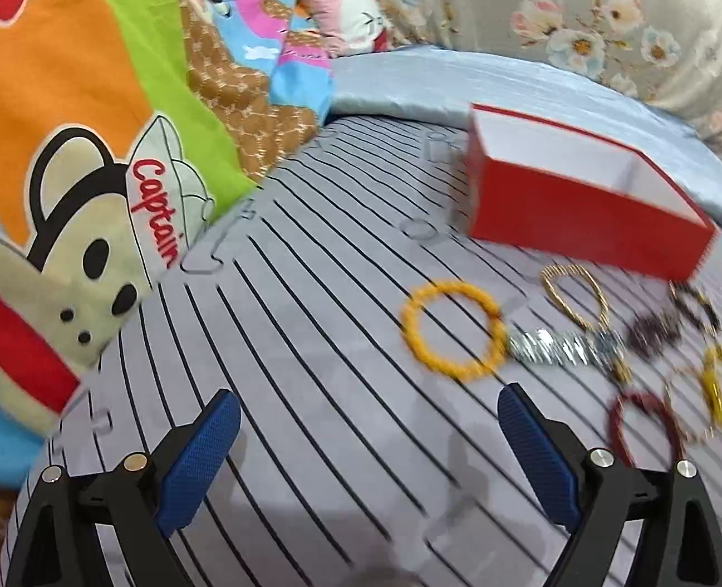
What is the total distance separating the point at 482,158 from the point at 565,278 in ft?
0.341

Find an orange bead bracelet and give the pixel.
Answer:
(452, 336)

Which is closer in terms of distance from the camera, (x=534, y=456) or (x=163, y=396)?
(x=534, y=456)

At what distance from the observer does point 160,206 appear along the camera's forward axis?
0.683ft

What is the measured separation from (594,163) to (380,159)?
0.854ft

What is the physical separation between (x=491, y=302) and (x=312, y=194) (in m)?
0.176

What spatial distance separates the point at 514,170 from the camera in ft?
0.648

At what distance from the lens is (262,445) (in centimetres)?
13.7

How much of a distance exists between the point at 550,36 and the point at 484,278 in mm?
1164

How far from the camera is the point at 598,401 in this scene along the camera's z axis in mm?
148

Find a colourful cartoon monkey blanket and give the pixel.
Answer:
[60,180]

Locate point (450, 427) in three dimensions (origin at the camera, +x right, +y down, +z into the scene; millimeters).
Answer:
(41, 62, 145)

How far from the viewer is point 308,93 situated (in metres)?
0.428

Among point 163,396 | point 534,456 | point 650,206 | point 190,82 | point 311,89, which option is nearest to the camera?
point 534,456

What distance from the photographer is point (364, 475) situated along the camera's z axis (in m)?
0.130

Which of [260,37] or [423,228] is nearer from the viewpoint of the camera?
[423,228]

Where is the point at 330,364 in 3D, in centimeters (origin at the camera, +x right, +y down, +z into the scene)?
(-1.5, 3.6, 17.0)

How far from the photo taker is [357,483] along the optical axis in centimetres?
12.7

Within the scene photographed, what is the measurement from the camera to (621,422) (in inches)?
5.27
